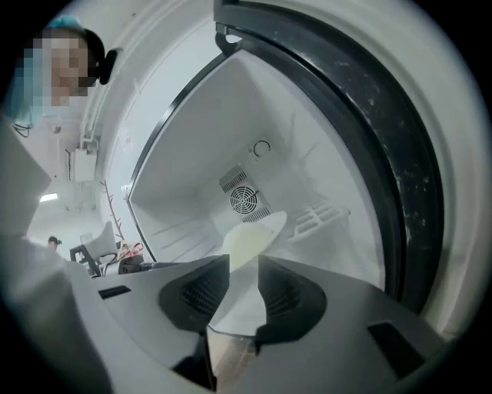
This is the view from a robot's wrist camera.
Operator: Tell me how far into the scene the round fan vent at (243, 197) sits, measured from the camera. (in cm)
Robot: About 32.1 centimeters
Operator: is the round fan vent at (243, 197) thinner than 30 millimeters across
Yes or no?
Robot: No
